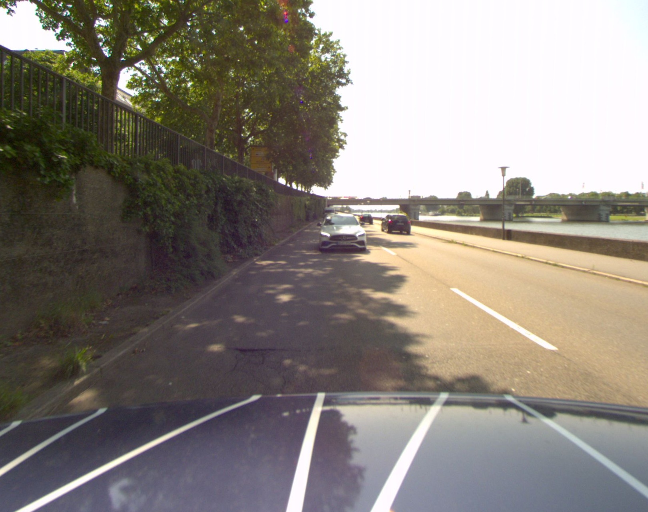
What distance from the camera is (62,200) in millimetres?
4402

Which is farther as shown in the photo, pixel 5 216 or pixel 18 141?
pixel 5 216

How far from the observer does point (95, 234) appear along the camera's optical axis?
5498 mm

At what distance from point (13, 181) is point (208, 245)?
487 centimetres

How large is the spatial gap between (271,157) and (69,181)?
27.2 metres

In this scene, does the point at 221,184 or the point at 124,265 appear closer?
the point at 124,265

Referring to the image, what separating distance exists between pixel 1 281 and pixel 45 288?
0.64 m

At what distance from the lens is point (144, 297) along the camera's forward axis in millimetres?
6278

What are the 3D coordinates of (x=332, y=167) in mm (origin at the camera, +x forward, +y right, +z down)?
(66129, 1638, -16459)

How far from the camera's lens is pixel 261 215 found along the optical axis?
1570 cm

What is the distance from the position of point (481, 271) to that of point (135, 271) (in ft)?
29.1

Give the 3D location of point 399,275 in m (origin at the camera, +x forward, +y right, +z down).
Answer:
(9.59, 1.97, 0.46)

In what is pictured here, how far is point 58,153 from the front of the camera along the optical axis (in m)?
3.84

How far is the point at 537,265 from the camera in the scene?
39.4 ft

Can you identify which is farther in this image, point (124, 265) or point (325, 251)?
point (325, 251)

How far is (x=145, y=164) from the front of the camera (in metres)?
6.42

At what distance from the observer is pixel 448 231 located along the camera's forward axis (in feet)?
93.3

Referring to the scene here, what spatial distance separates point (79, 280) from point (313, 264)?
283 inches

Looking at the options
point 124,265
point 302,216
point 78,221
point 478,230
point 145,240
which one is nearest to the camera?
point 78,221

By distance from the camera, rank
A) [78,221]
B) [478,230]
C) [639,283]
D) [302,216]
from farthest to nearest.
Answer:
[302,216] > [478,230] > [639,283] > [78,221]

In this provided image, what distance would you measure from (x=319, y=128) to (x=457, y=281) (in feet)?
72.0

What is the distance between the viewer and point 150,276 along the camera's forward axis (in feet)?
23.7

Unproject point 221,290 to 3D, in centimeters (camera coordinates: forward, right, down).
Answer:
(767, -211, 68)
